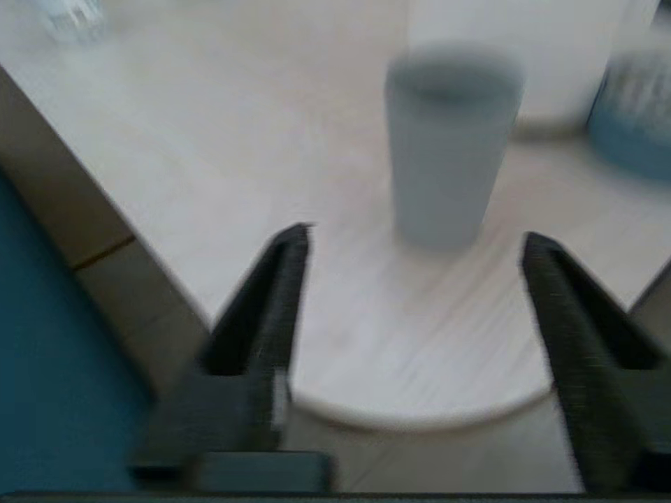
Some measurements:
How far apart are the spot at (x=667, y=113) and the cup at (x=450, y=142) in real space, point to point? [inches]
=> 8.4 inches
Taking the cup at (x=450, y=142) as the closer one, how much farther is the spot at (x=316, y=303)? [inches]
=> 1.7 inches
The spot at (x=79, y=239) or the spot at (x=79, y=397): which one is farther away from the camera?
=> the spot at (x=79, y=239)
